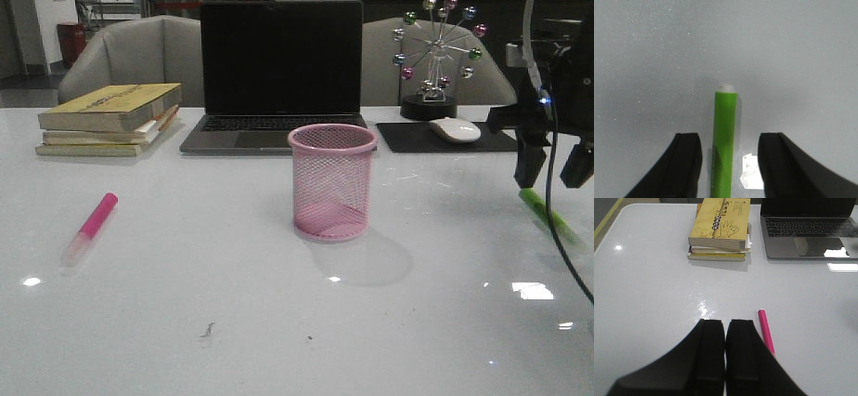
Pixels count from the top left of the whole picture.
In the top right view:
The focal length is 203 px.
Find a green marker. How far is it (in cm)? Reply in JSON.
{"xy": [724, 139], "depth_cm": 14.0}
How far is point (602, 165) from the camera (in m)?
0.157
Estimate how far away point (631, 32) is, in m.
0.154
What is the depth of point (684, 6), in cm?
15.4
